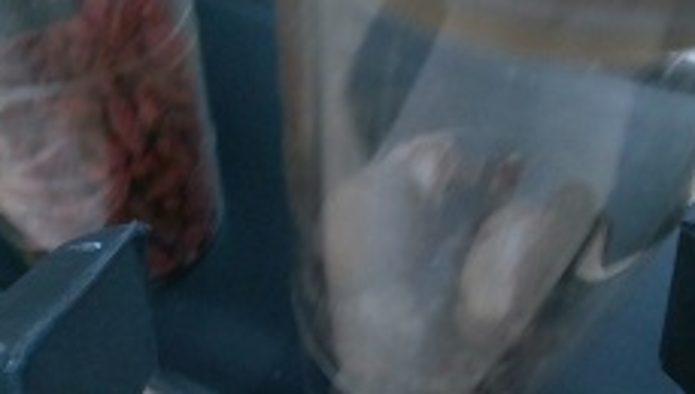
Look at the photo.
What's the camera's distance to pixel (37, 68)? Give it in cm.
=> That's 12.7 cm.
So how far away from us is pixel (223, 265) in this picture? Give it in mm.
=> About 207 mm.
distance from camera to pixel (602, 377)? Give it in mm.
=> That's 188 mm.
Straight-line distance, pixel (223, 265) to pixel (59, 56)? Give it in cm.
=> It's about 9.5 cm.
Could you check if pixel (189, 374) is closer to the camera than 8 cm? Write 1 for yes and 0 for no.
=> 0
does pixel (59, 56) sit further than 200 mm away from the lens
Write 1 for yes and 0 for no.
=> 0
